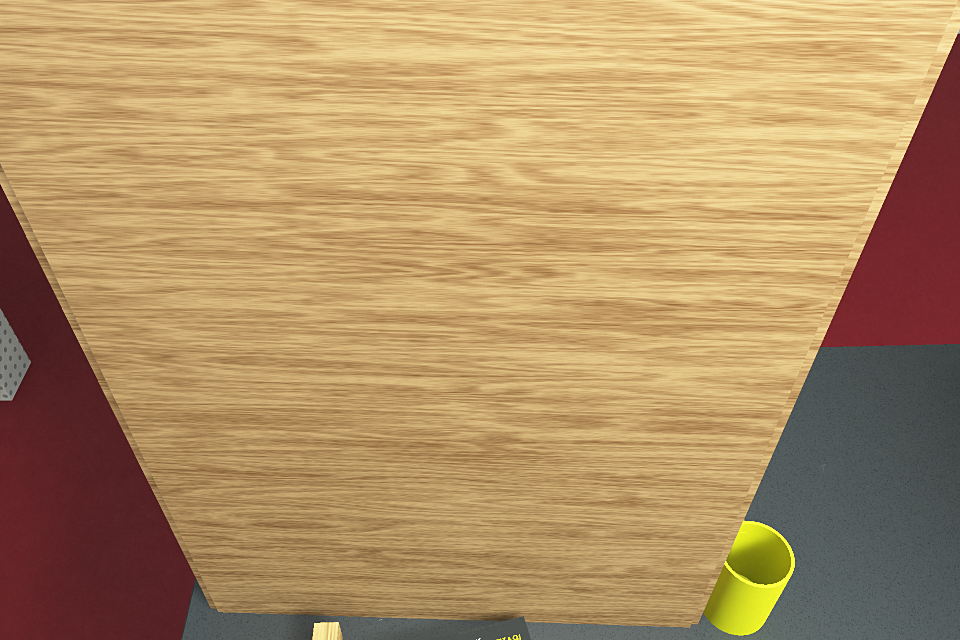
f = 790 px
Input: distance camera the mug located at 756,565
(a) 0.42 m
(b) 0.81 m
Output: (b)
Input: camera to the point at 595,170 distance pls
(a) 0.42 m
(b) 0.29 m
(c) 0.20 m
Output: (a)
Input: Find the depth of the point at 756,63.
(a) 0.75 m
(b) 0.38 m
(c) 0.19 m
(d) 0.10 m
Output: (b)
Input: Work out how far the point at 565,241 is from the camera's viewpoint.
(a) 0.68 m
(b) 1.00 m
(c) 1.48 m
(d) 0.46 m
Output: (d)
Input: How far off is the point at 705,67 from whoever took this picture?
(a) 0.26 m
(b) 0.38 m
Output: (b)
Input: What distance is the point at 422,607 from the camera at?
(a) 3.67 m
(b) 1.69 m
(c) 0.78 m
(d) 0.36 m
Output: (c)
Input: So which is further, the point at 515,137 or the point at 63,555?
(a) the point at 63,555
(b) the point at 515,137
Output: (a)
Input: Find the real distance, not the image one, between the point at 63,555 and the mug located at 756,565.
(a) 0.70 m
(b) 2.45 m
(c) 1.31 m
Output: (c)
